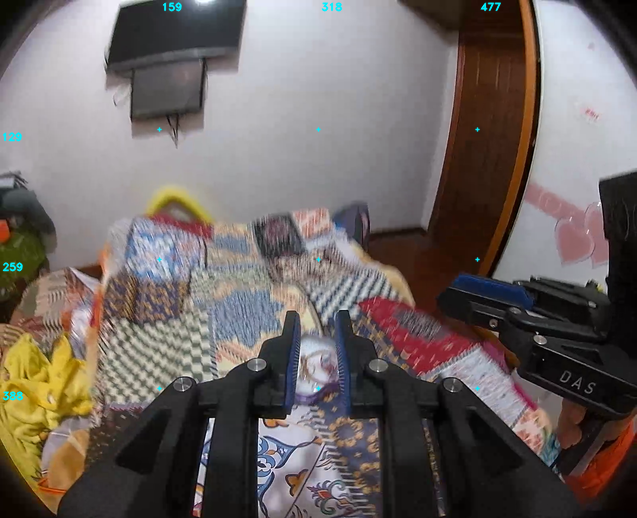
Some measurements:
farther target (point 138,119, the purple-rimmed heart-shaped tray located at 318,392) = point 138,119
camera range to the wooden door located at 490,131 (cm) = 133.7
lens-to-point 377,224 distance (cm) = 198.7
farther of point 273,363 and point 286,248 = point 286,248
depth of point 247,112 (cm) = 112.9
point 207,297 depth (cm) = 46.5
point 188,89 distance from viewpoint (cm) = 87.0
